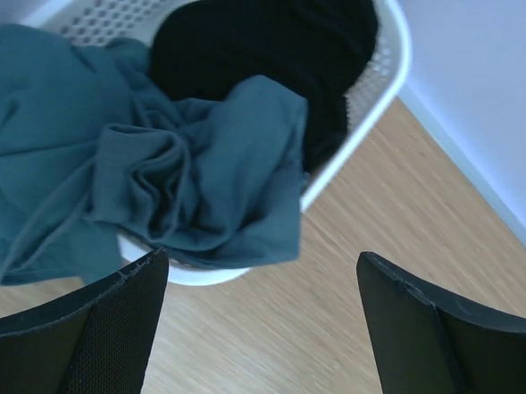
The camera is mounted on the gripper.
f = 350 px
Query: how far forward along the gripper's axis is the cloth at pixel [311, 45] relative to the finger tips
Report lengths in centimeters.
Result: ~27.3 centimeters.
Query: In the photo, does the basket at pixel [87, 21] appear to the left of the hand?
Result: Yep.
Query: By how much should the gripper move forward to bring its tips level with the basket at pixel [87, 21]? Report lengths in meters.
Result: ~0.209 meters.
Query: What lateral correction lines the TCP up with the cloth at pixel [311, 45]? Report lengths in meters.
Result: 0.044 meters right.
